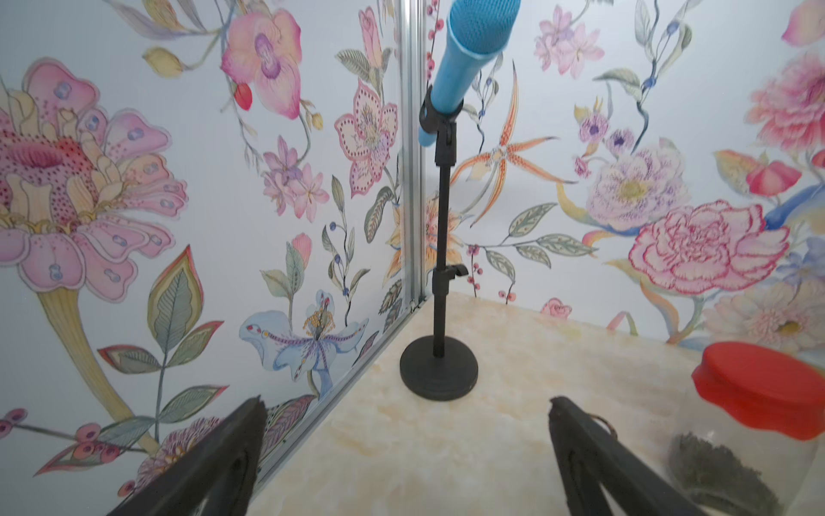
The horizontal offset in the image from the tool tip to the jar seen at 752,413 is 25 cm right.
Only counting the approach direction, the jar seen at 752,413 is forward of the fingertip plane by 8 cm.
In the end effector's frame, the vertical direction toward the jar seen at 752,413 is down.
